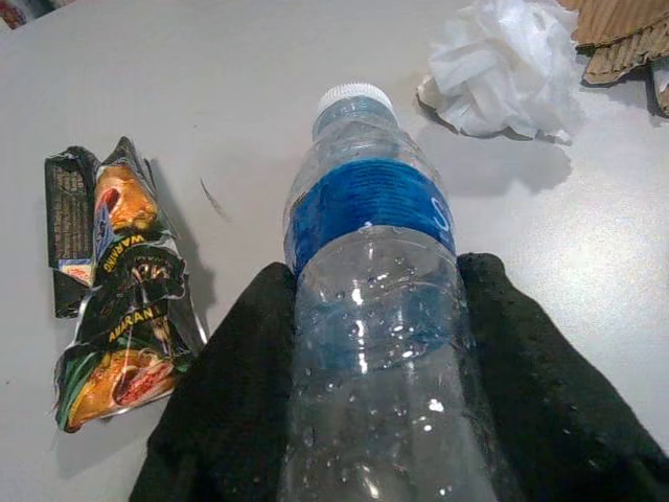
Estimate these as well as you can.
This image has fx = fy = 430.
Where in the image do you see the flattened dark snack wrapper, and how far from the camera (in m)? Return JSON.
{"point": [110, 282], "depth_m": 0.151}

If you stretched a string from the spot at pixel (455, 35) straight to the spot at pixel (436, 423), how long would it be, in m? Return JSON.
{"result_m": 0.154}

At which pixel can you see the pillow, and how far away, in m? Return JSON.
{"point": null, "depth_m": null}

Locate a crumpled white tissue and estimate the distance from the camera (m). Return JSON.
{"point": [506, 67], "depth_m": 0.165}

